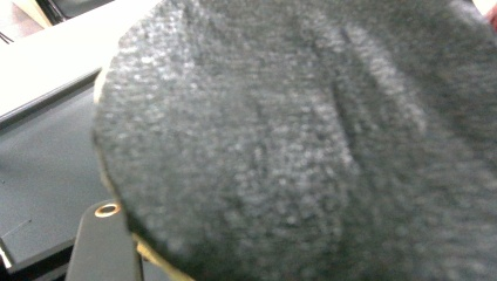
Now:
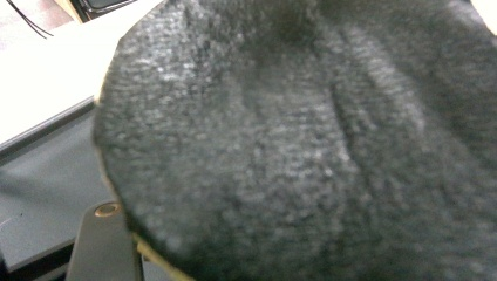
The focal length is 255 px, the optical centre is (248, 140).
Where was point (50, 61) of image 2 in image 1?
[34, 54]
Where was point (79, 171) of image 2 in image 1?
[66, 139]
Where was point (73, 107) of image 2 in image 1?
[58, 88]
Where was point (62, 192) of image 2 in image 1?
[52, 155]
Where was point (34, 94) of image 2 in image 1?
[21, 81]
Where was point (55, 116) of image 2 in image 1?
[42, 96]
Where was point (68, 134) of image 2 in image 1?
[55, 110]
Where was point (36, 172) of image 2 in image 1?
[28, 142]
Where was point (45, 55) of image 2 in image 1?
[28, 49]
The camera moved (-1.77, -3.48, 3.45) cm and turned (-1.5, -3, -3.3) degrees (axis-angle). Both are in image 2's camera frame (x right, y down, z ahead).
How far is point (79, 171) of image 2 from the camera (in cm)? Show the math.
Same point in image 1: (66, 139)
Lens distortion: small
Without the rotation = (66, 139) rotated by (1.5, 3, 3.3) degrees = (86, 123)
Parallax in y = 123 - 171 = -48 px
Pixels from centre = 123 - 140 = -17 px
Depth = (focal length · move down - pixels from centre · move ahead) / parallax = (255 · (-3.48) - (-17) · 3.45) / (-48) = (-887.4 - (-58.65)) / (-48) = -828.75 / (-48) = 17.3 cm
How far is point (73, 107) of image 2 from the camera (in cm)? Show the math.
Same point in image 1: (58, 88)
Lens distortion: small
Without the rotation = (58, 88) rotated by (1.5, 3, 3.3) degrees = (80, 73)
Parallax in y = 73 - 107 = -34 px
Pixels from centre = 73 - 140 = -67 px
Depth = (focal length · move down - pixels from centre · move ahead) / parallax = (255 · (-3.48) - (-67) · 3.45) / (-34) = (-887.4 - (-231.15)) / (-34) = -656.25 / (-34) = 19.3 cm
